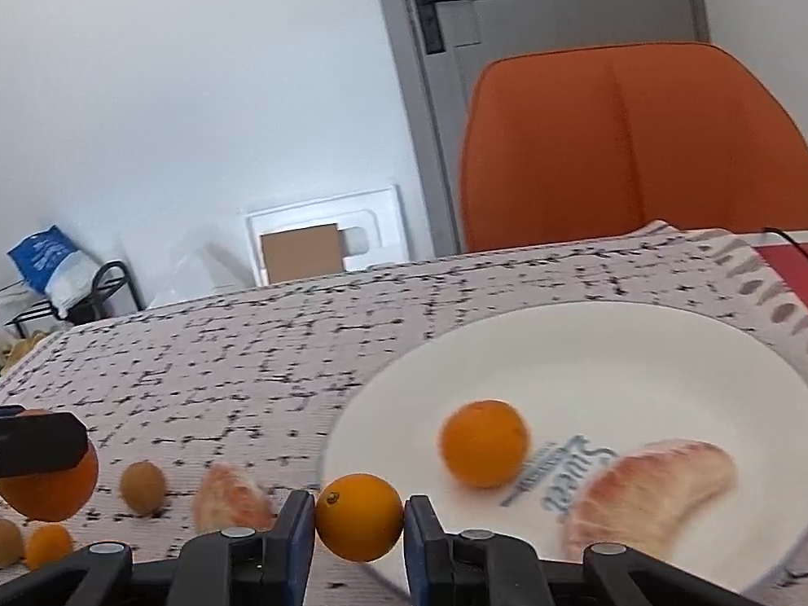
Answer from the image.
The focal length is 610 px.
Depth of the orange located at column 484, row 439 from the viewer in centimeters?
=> ~23.8 centimeters
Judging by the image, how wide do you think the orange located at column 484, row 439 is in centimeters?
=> ~3.7 centimeters
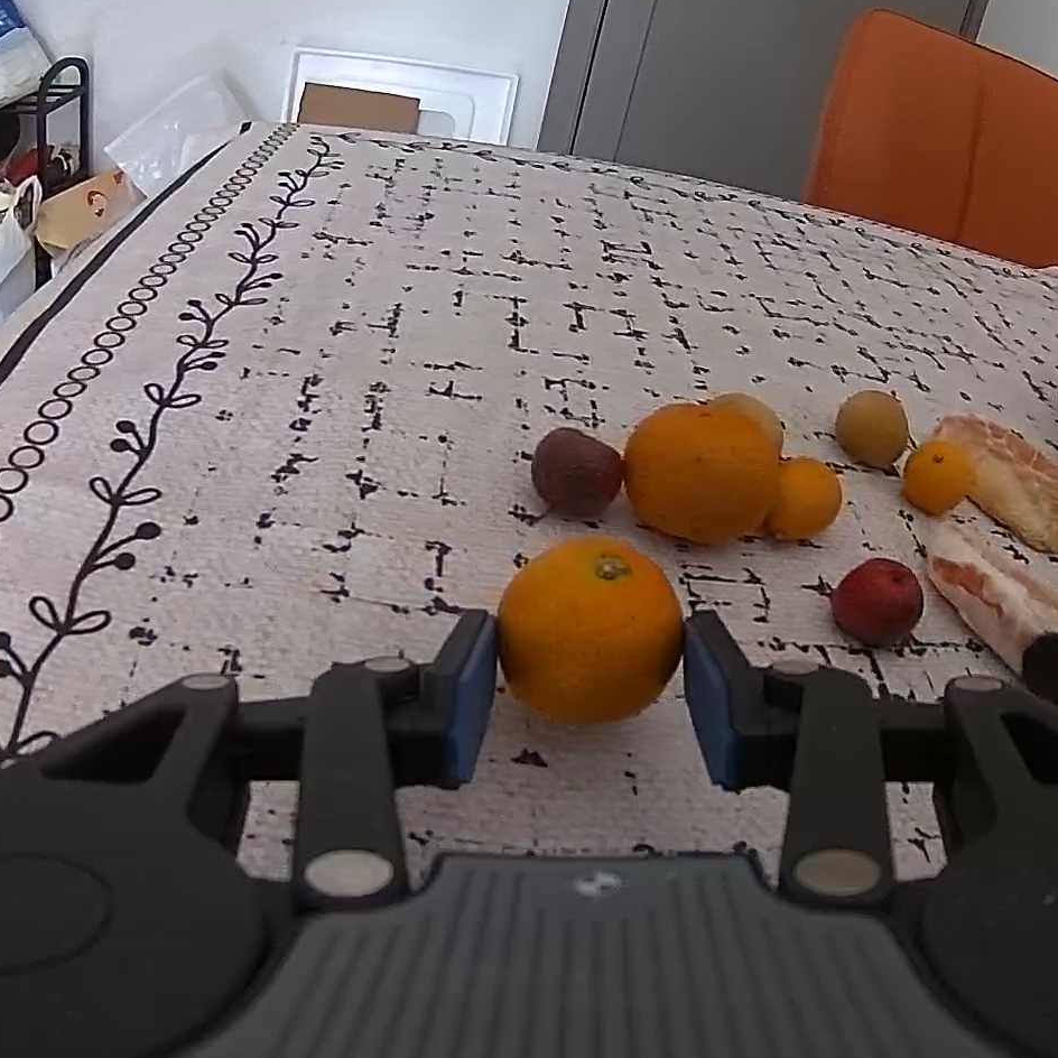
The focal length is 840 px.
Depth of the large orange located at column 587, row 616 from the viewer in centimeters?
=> ~14.4 centimeters
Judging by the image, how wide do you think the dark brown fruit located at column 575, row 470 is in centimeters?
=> ~2.5 centimeters
